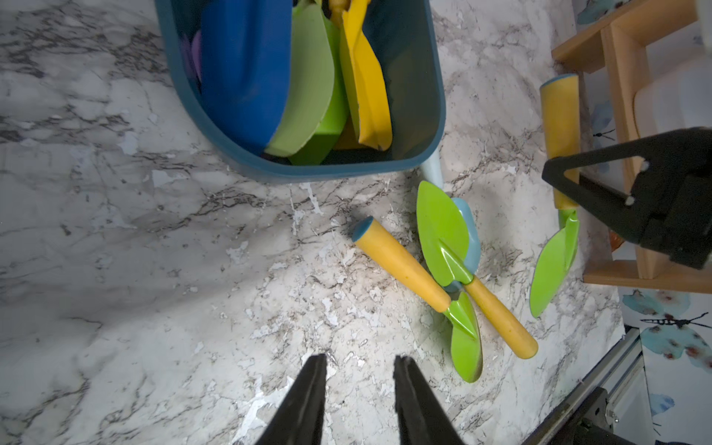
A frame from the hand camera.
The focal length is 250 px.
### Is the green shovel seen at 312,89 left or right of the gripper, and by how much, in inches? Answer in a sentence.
I need to move sideways to line up with the green shovel seen at 312,89, and the move is 1.1 in left.

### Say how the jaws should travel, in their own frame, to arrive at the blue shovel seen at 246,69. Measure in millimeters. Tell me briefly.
Move 64 mm left, 99 mm up and 103 mm forward.

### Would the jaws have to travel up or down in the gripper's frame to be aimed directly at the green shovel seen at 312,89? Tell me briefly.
Move the gripper up.

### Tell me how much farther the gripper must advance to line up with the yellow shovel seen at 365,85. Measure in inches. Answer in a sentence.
Measured along the approach axis, the fingertips are short of the yellow shovel seen at 365,85 by 6.4 in.

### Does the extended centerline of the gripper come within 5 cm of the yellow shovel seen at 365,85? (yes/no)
No.

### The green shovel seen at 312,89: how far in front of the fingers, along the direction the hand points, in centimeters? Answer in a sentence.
In the pointing direction, the distance still to close between the jaws and the green shovel seen at 312,89 is 10.2 cm.

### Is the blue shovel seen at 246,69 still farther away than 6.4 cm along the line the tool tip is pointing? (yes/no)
Yes.

